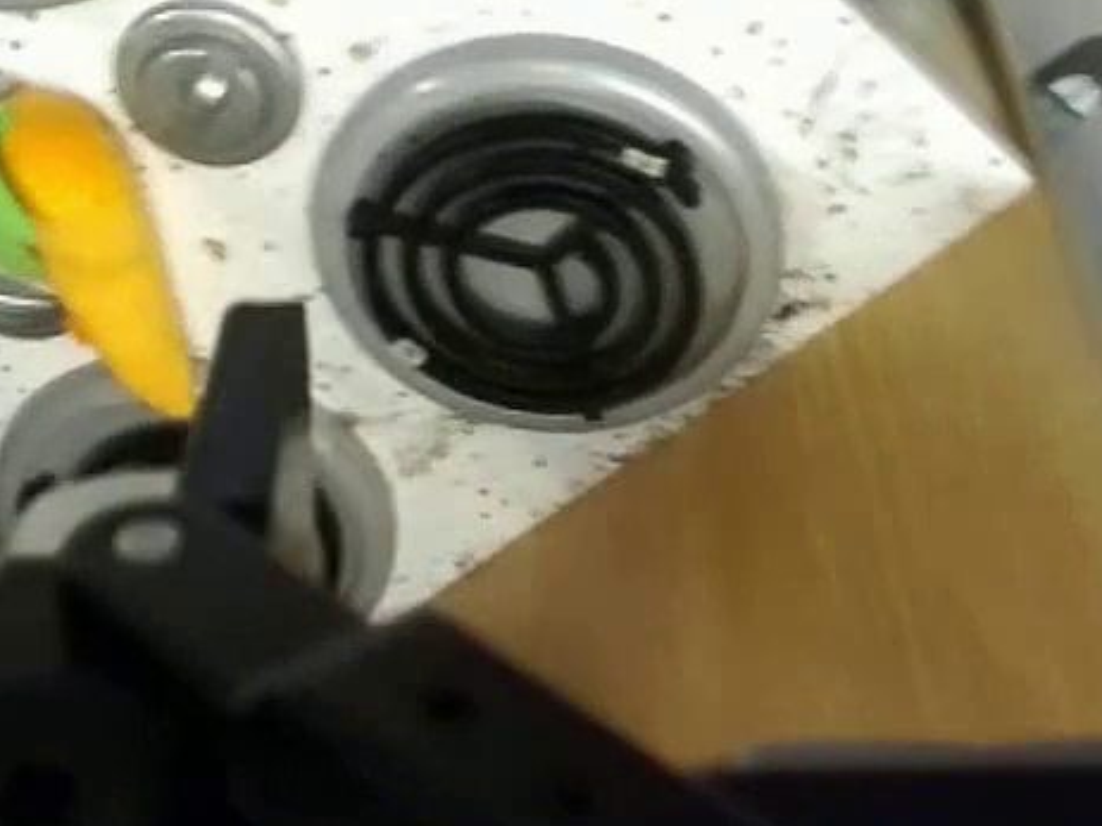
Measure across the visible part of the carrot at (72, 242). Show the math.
Actual span ≈ 4.7 cm
Opposite edges: (30, 292), (138, 165)
Span in the image = √((138 − 30)² + (292 − 165)²) = 167 px
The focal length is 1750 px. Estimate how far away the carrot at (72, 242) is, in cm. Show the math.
Depth = focal length × actual span ÷ span in the image = 1750 × 4.7 ÷ 167 = 49.3 cm
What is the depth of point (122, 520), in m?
0.114
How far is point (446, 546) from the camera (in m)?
0.557
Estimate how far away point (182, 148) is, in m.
0.487
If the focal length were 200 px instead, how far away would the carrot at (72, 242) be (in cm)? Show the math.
Depth = focal length × actual span ÷ span in the image = 200 × 4.7 ÷ 167 = 5.6 cm
